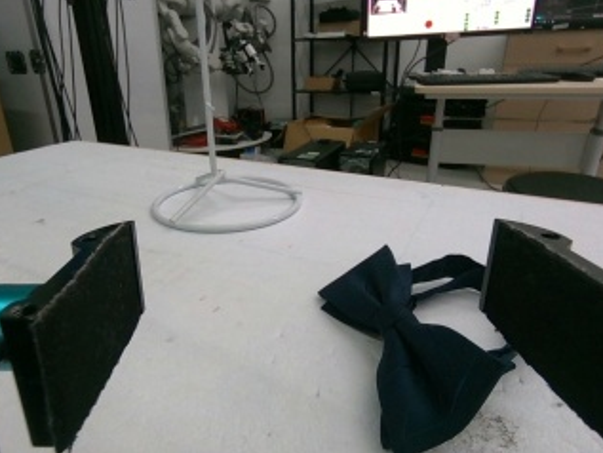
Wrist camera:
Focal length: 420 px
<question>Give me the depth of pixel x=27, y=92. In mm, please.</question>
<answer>That's 2078mm.</answer>
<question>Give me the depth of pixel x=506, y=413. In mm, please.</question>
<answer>That's 171mm.</answer>
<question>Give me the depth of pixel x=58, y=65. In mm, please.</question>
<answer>That's 1465mm.</answer>
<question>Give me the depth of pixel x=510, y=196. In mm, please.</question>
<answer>That's 400mm.</answer>
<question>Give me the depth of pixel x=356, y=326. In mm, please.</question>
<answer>That's 218mm.</answer>
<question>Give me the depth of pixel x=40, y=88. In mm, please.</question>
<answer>That's 2033mm.</answer>
